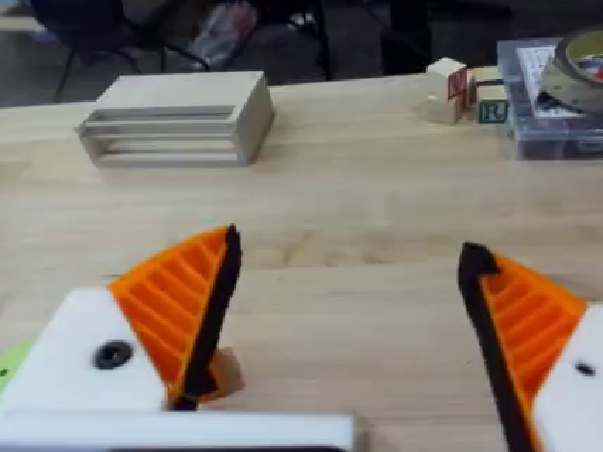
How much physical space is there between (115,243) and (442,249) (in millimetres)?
303

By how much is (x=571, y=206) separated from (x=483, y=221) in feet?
0.254

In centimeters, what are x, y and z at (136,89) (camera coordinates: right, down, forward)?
(-18.8, -15.7, 60.8)

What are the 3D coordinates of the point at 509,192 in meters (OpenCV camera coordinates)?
(0.190, -0.030, 0.460)

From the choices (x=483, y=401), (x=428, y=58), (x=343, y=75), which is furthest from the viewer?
(x=343, y=75)

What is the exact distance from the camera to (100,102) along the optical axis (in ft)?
1.957

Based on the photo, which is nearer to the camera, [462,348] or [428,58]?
[462,348]

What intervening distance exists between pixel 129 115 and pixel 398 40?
42.58 inches

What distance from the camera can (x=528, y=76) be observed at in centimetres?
52.7

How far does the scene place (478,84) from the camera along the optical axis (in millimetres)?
542

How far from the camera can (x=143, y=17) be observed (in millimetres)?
2170

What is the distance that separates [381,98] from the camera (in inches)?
24.07

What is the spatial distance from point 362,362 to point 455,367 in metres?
0.065

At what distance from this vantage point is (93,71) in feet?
9.737

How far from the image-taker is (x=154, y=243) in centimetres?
49.2

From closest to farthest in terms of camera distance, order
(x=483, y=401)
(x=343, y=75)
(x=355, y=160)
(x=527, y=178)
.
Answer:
(x=483, y=401)
(x=527, y=178)
(x=355, y=160)
(x=343, y=75)

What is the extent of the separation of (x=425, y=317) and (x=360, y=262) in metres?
0.076

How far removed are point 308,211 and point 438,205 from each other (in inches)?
4.76

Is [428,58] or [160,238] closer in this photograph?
[160,238]

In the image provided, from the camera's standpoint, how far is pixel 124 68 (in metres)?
2.931

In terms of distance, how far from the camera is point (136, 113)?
22.87 inches

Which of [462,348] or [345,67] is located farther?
[345,67]

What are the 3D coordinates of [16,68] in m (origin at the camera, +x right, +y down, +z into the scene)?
(-1.685, -0.938, 3.199)
